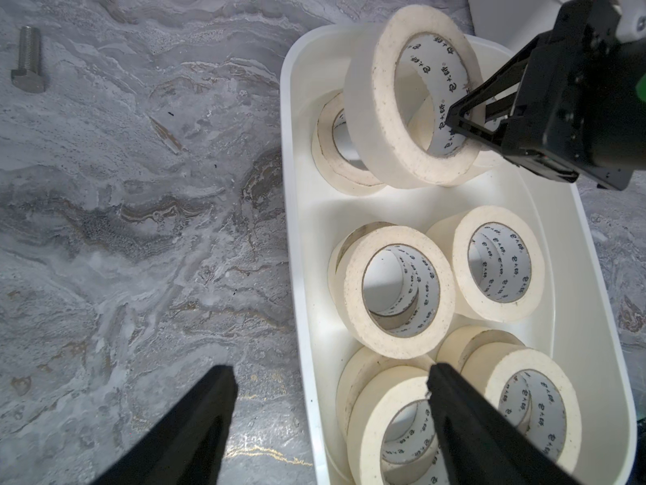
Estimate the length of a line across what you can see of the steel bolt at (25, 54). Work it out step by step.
Real span ≈ 6.7 cm
Edge pixels: (22, 26), (29, 92)
Span in the image = sqrt((29 - 22)^2 + (92 - 26)^2) = 66 px
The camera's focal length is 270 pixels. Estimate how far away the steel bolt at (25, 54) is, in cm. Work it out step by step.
Distance = focal length * real span / span in the image = 270 * 6.7 / 66 = 27.4 cm
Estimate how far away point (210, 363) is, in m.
0.268
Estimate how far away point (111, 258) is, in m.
0.266
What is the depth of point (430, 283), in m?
0.272
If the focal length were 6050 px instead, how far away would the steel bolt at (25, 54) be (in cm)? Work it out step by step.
Distance = focal length * real span / span in the image = 6050 * 6.7 / 66 = 614.2 cm
